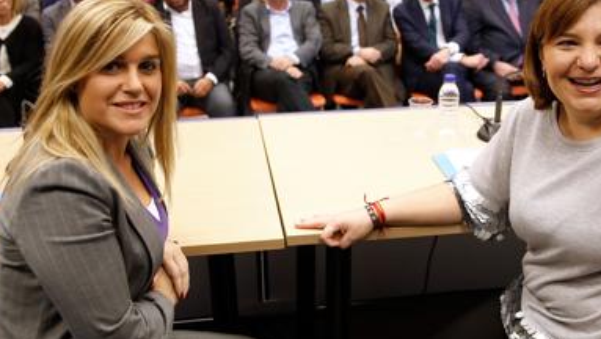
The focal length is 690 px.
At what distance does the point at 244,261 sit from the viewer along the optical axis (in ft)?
8.66

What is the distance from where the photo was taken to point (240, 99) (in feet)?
14.3

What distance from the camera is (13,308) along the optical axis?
128 cm

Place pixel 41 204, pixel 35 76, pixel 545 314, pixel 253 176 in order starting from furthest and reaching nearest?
pixel 35 76 > pixel 253 176 > pixel 545 314 > pixel 41 204

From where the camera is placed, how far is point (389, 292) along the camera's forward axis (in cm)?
277

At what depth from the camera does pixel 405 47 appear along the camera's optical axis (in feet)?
14.3

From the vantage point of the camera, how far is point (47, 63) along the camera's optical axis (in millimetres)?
1409

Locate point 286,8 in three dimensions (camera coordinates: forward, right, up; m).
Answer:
(4.40, -0.09, 1.04)

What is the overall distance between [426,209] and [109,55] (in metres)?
0.85

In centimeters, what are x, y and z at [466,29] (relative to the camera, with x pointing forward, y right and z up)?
(438, 106, 90)

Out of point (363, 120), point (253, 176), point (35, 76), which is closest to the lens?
point (253, 176)

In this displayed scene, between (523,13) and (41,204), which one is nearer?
(41,204)

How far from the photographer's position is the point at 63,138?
4.32 feet

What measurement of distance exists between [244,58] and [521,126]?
2853 millimetres

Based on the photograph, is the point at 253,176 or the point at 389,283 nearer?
the point at 253,176

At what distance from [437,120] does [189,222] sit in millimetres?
1161

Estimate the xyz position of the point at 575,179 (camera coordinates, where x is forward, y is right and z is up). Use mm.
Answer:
(1429, 568, -21)

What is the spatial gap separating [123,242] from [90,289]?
0.13 metres

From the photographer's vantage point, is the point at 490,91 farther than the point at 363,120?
Yes

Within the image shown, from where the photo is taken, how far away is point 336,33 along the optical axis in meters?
4.36

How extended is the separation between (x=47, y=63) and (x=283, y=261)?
4.84 ft

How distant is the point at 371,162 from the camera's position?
84.9 inches

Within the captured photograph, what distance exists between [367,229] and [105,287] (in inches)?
27.8
